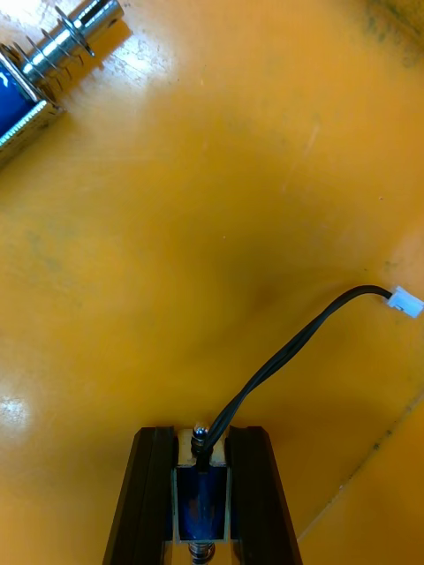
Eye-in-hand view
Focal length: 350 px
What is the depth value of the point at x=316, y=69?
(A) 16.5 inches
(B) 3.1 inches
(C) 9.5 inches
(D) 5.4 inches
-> B
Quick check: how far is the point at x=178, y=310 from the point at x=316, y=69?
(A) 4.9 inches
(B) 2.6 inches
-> B
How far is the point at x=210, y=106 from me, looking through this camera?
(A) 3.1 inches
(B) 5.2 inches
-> A
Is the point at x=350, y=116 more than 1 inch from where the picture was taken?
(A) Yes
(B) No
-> A
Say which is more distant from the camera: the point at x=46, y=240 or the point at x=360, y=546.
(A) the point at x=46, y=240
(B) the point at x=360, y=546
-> B
